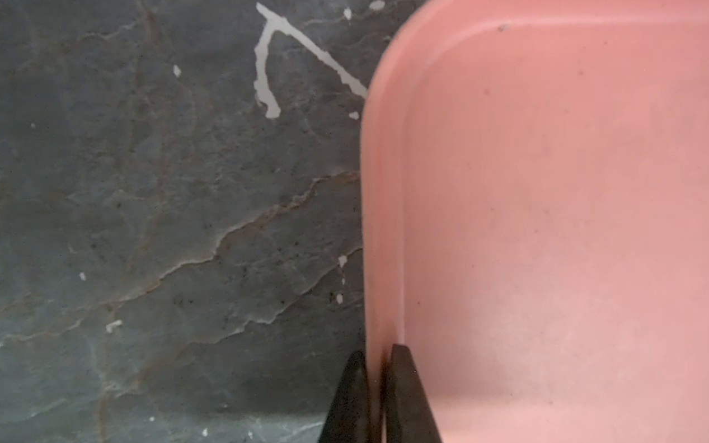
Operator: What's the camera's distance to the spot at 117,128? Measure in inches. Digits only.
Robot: 3.7
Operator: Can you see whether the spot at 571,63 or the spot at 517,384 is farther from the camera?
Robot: spot at 517,384
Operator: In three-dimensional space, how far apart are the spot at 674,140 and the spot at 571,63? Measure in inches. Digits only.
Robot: 1.2
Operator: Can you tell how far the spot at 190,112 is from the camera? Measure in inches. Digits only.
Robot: 3.7
